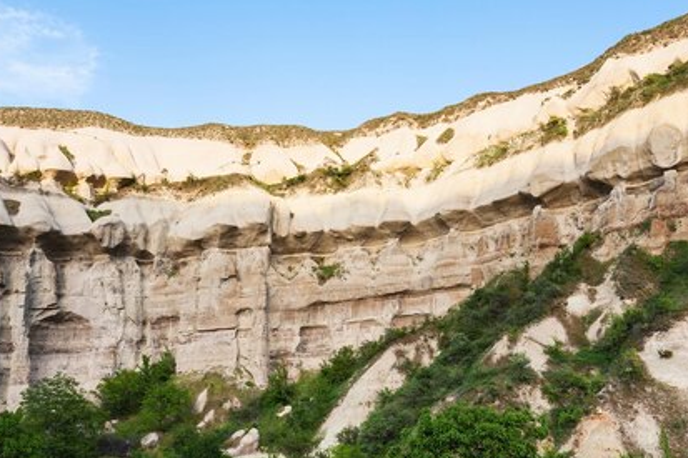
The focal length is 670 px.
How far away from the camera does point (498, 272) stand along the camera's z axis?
1462 inches

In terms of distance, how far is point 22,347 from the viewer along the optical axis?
125 feet

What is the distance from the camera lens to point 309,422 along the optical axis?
1301 inches

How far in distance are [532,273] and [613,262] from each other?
17.4 ft

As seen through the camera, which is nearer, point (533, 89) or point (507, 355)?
point (507, 355)

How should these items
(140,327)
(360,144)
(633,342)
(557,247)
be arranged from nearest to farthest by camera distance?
(633,342) < (557,247) < (140,327) < (360,144)

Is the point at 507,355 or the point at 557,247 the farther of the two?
the point at 557,247

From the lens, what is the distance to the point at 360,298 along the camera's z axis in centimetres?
4131

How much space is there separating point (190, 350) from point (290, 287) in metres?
7.32

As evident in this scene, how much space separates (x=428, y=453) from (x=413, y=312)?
82.6 feet

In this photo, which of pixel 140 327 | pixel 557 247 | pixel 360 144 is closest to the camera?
pixel 557 247

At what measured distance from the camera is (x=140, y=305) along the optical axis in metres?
42.3

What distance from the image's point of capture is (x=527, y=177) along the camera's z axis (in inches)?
1477

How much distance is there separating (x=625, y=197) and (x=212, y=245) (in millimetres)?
24316

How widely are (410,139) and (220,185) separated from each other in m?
14.0

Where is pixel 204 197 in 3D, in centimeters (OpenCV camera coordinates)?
(-955, -213, 4543)

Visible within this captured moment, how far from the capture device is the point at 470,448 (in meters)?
14.9

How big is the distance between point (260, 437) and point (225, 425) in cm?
312

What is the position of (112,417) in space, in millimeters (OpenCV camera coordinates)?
(-13223, 10751, 37356)

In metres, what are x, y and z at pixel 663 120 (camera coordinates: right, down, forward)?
(15.38, -5.18, 32.44)

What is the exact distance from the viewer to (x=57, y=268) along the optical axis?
41485 mm

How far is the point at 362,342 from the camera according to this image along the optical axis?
4052 centimetres

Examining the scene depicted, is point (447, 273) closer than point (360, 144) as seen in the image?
Yes
